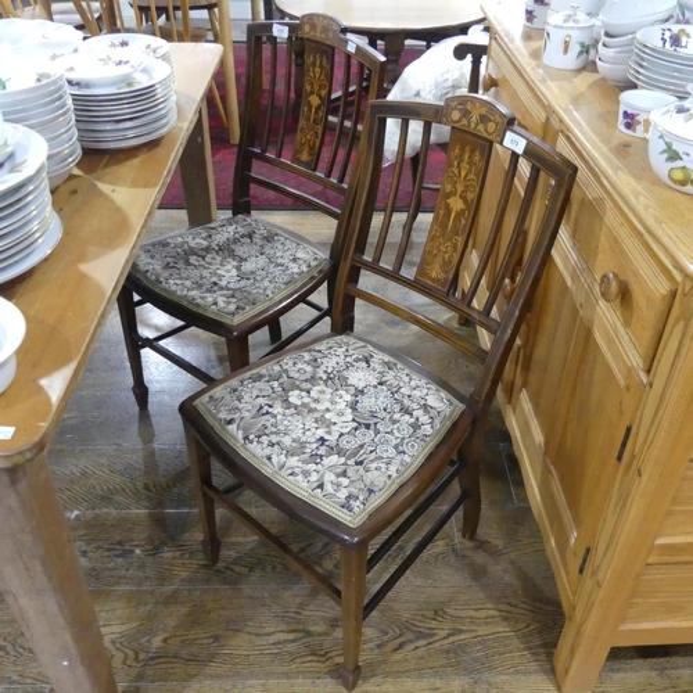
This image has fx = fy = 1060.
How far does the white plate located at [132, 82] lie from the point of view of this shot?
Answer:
Its depth is about 2.248 metres.
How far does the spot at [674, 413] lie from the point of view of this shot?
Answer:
Its depth is about 1.763 metres.
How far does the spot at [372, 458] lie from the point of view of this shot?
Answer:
Its depth is about 2.083 metres.
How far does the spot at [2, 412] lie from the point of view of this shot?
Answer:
Its depth is about 1.618 metres.
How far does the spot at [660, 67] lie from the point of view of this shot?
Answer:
Its depth is about 1.994 metres.
